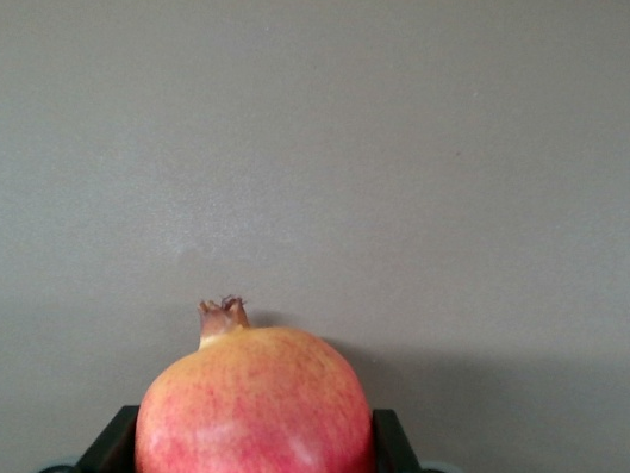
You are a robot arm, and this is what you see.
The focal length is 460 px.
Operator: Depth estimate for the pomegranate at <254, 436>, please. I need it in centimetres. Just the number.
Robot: 11.0
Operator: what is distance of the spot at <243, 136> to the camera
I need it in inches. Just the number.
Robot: 7.8
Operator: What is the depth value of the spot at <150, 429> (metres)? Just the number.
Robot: 0.120
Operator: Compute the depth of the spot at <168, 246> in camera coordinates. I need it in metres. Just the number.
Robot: 0.192
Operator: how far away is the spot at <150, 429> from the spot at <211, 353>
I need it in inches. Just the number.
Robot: 1.0
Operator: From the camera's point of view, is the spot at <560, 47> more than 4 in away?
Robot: Yes.
